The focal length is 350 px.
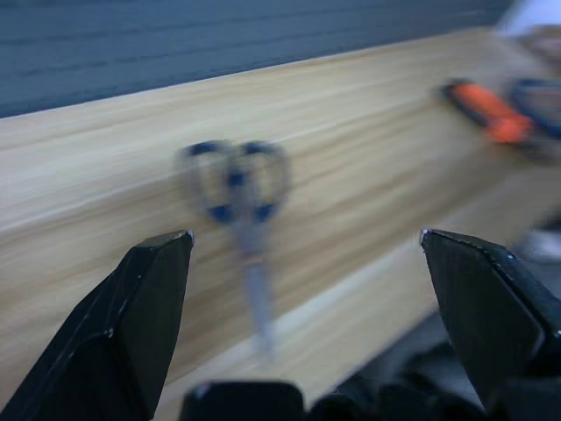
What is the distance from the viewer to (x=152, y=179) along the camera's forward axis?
26.4 centimetres

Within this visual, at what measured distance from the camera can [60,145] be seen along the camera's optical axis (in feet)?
0.857

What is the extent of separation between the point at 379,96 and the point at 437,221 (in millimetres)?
162

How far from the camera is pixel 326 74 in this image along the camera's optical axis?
38.3cm

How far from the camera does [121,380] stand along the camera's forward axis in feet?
0.212

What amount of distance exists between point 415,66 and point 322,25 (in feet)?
0.461

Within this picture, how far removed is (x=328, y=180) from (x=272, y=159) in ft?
0.171

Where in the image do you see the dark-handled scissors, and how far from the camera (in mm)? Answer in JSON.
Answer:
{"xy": [238, 203], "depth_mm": 268}

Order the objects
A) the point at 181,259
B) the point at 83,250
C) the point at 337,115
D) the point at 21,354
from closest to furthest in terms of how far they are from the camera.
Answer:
the point at 181,259 < the point at 21,354 < the point at 83,250 < the point at 337,115

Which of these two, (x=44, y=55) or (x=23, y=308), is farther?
(x=44, y=55)

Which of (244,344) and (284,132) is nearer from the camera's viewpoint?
(244,344)

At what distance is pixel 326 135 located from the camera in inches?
13.06

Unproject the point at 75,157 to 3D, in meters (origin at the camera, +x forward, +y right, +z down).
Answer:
(0.259, -0.154, -0.041)

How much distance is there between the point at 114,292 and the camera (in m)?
0.068

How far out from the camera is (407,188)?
32.0cm

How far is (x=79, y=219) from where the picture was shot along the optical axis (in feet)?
0.772

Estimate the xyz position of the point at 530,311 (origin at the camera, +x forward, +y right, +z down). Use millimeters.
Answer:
(63, 46, 18)

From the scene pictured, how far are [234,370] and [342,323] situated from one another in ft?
0.261
